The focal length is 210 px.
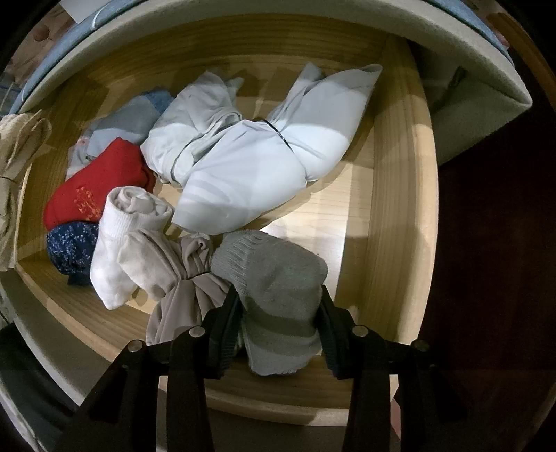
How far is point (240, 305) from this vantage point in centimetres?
10.2

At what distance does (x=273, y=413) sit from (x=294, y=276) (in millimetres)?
87

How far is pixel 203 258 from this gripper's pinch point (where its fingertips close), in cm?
5.6

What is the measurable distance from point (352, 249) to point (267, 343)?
0.345ft

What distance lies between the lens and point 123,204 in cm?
12.0

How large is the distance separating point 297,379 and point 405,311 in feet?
0.290

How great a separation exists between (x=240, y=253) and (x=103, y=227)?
0.108 meters

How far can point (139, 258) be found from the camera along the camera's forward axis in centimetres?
11.0

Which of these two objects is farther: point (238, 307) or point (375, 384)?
point (238, 307)

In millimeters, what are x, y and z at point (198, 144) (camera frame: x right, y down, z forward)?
(-57, -65, 136)

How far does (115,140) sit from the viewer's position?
0.417 ft

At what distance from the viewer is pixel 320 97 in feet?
0.378

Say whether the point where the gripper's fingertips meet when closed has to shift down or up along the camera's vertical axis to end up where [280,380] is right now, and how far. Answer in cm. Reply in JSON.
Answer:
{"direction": "down", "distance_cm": 6.3}

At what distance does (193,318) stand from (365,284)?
125 mm

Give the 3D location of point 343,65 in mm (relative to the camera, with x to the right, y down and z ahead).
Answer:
(67, -176, 161)

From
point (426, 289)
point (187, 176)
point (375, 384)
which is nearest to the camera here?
point (375, 384)

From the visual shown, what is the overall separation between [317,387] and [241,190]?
139 mm

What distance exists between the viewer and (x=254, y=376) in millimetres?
125

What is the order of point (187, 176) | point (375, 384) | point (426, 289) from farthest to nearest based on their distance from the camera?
1. point (187, 176)
2. point (426, 289)
3. point (375, 384)

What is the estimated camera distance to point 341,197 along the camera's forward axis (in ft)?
0.560

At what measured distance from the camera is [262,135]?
0.407ft

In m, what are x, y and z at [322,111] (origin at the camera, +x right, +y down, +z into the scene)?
(0.028, -0.079, 0.117)

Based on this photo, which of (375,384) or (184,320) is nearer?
(375,384)

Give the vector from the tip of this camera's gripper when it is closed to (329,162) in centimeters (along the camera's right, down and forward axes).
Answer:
(3.2, -8.4, 0.2)

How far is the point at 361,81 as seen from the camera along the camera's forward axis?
0.351 ft

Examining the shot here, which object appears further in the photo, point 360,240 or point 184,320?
point 360,240

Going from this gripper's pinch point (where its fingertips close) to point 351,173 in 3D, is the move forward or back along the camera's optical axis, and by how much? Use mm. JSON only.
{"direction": "forward", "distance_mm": 42}
